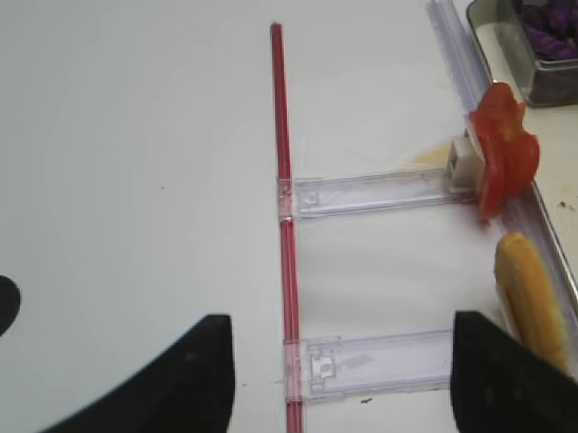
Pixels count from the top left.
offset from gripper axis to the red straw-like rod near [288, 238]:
left by 1.5 in, then down by 3.1 in
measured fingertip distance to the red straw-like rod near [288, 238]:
10.7 in
